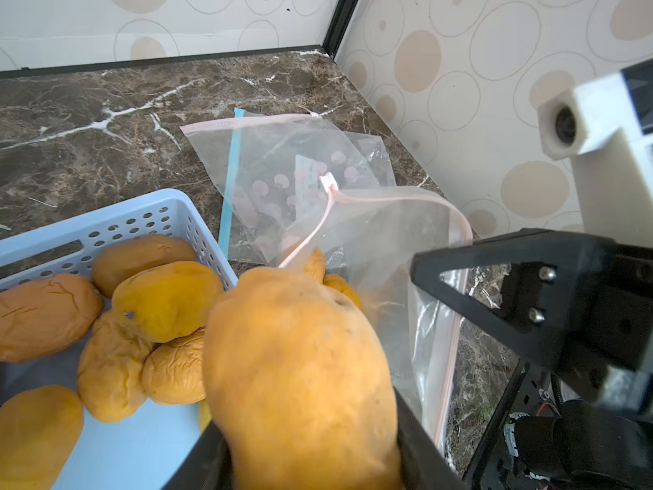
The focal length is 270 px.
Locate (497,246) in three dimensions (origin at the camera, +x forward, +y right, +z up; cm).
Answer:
(15.3, 9.1, -0.1)

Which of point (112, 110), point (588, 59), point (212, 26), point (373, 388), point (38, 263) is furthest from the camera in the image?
point (212, 26)

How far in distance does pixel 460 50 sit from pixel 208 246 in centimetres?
57.2

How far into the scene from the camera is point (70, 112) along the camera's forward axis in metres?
0.34

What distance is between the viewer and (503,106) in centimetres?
52.1

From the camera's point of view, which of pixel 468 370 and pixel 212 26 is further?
pixel 212 26

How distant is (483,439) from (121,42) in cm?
75.9

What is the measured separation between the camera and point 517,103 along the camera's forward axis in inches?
19.90

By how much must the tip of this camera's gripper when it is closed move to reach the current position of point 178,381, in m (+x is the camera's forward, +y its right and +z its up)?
(0.119, -0.114, -0.052)

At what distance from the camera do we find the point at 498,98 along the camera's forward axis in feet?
1.71

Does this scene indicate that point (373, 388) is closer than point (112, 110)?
Yes

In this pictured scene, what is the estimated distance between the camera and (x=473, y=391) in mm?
405

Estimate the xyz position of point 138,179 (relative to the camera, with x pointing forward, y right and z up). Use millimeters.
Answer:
(336, -239, 78)

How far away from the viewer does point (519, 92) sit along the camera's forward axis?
497mm

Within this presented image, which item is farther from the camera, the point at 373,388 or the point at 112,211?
the point at 112,211

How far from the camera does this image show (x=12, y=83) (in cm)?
32.3

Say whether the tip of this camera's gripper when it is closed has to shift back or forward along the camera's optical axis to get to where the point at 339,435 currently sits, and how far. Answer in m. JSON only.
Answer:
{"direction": "back", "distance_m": 0.036}

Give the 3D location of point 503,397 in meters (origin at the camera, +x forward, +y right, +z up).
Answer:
(0.421, 0.261, -0.212)

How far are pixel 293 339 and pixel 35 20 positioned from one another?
545 mm

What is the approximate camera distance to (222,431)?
0.210 feet

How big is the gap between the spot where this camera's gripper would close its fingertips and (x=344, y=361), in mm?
40

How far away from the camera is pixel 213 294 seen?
23.7 cm

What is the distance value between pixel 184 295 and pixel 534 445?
1.435 ft

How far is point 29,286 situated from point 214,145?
26.9cm

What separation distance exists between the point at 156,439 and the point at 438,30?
0.73 meters

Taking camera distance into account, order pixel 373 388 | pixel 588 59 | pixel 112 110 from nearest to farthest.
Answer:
pixel 373 388
pixel 112 110
pixel 588 59

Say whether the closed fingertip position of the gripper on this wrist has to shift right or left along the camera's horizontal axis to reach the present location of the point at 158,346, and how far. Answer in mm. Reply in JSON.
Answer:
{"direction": "left", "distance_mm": 142}
